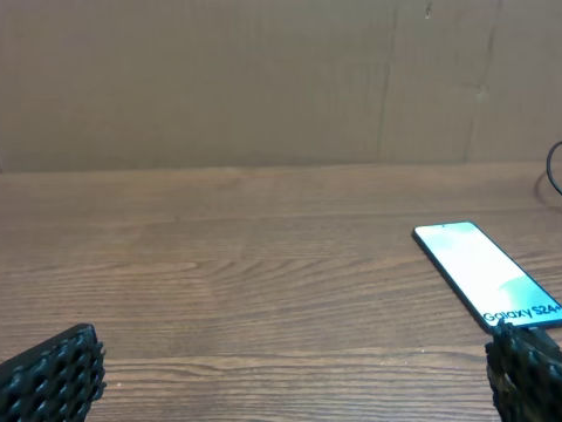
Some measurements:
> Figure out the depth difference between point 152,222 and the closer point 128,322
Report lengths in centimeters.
15 cm
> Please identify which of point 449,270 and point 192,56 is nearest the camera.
point 449,270
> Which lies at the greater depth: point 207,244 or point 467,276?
point 207,244
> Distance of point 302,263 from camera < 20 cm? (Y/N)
N
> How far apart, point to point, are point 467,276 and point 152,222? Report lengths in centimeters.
36 cm
